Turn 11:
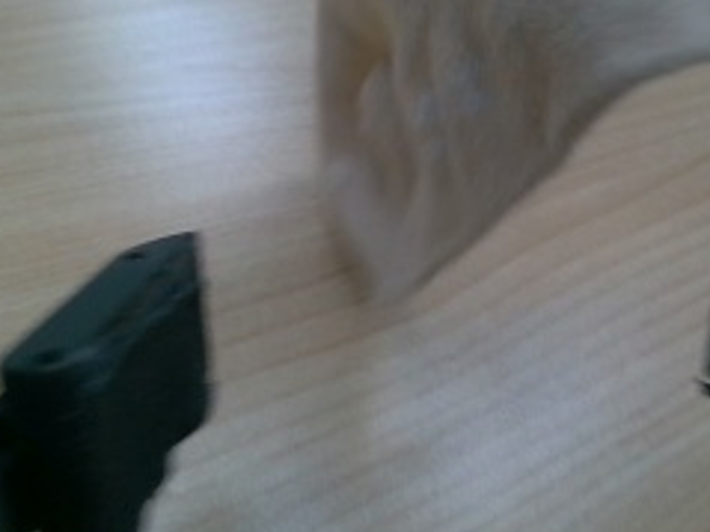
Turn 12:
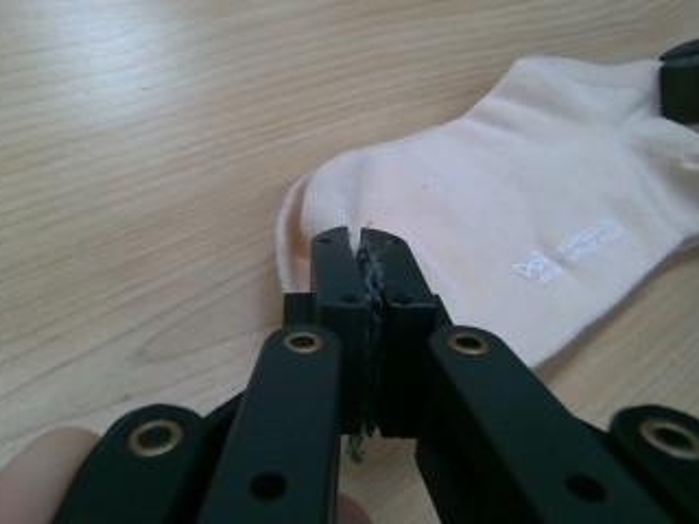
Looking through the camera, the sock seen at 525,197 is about 17 cm away.
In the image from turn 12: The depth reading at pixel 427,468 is 8 cm.
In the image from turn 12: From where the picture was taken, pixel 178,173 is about 15 cm away.
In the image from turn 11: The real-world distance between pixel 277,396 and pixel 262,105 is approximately 10 cm.
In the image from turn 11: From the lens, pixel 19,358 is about 7 cm away.
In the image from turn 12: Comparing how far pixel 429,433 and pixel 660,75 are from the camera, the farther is pixel 660,75.
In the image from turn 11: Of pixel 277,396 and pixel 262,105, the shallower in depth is pixel 277,396.
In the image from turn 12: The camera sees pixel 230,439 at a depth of 5 cm.
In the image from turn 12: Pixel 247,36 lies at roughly 20 cm from the camera.
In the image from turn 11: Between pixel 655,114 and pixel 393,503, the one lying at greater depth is pixel 655,114.
